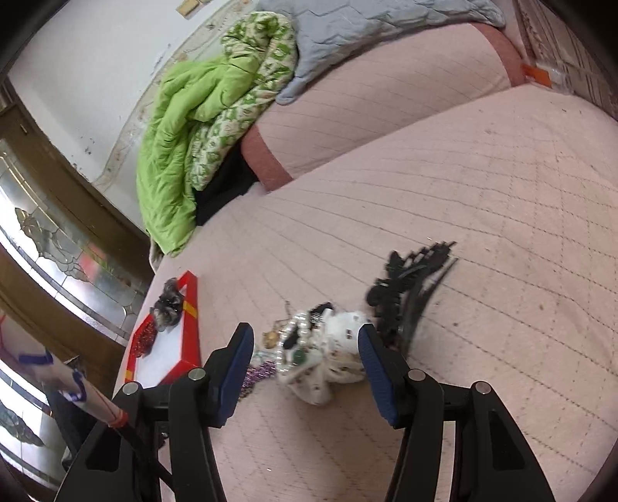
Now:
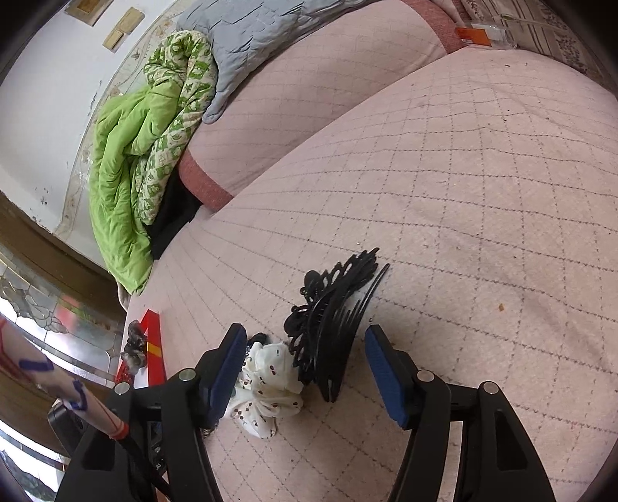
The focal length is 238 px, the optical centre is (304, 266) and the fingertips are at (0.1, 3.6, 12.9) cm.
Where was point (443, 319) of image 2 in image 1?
[497, 310]
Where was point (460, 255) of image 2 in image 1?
[514, 262]
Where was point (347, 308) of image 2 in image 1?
[417, 290]
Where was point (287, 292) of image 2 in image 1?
[359, 271]
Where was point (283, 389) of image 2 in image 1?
[355, 353]
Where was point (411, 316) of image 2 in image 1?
[472, 304]
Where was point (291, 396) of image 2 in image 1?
[359, 362]
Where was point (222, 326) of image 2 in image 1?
[280, 295]
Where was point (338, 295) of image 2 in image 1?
[418, 276]
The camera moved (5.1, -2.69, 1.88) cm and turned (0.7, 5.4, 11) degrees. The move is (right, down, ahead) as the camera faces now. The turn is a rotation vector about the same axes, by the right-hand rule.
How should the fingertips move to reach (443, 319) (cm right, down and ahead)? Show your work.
In image 1: (497, 310)
Lens distortion: too large to triangulate
Depth: about 13.4 cm
Right of the camera: about 9.1 cm
Down from the camera: about 3.4 cm
From the fingertips = (right, down, depth) - fingertips = (9.1, 3.4, 13.4) - (0.1, 3.6, 12.9) = (9.0, -0.2, 0.5) cm
Would the fingertips close on that exact spot? no
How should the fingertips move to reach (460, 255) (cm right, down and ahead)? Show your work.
In image 1: (514, 262)
Lens distortion: too large to triangulate
Depth: about 14.4 cm
Right of the camera: about 11.2 cm
Down from the camera: about -0.8 cm
From the fingertips = (right, down, depth) - fingertips = (11.2, -0.8, 14.4) - (0.1, 3.6, 12.9) = (11.1, -4.4, 1.5) cm
Would the fingertips close on that exact spot? no
